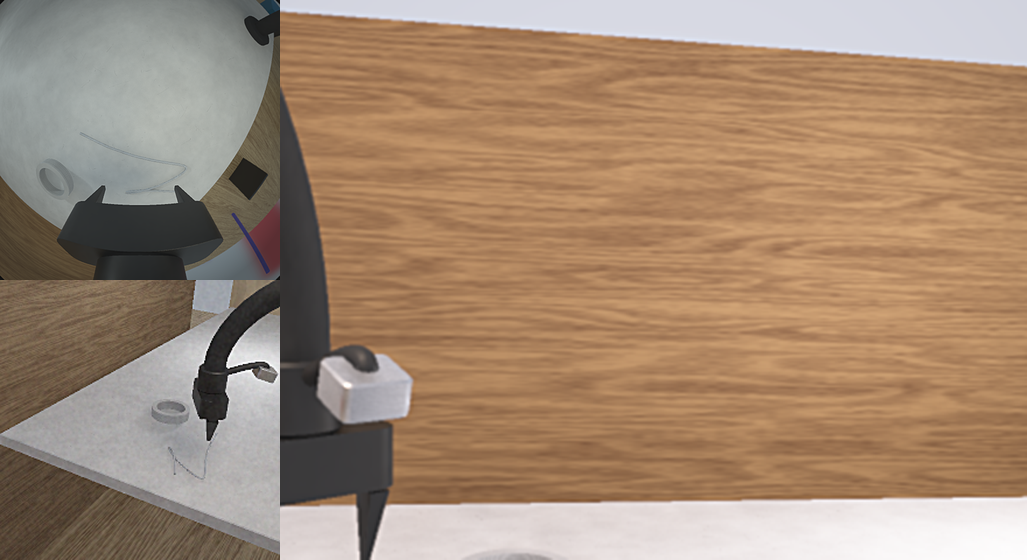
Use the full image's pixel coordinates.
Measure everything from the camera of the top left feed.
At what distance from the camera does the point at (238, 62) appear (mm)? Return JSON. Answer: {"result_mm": 154}
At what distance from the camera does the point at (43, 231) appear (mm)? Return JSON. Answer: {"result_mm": 358}
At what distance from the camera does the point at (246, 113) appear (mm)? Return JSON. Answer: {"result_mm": 183}
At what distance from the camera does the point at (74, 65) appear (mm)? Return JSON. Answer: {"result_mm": 167}
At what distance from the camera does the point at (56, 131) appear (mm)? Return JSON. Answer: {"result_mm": 201}
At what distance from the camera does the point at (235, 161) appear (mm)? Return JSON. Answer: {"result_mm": 1081}
